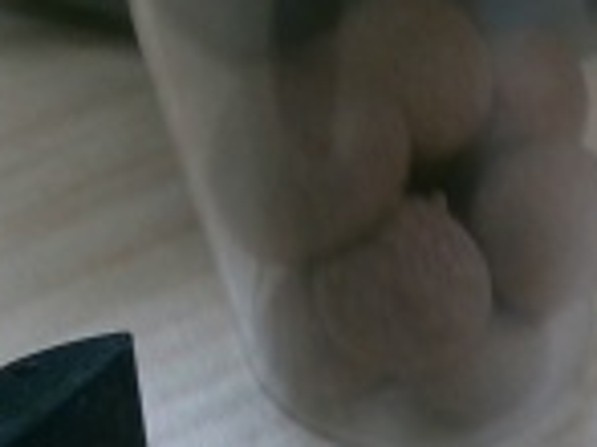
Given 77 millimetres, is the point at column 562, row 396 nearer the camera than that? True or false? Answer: False
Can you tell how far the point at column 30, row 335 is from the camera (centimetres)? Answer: 15.6 centimetres
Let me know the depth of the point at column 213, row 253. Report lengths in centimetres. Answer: 16.2 centimetres
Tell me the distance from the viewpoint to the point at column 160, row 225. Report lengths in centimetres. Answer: 16.8 centimetres
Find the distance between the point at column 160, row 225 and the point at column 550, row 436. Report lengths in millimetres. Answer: 80 millimetres
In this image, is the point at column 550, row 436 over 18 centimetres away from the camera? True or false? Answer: False
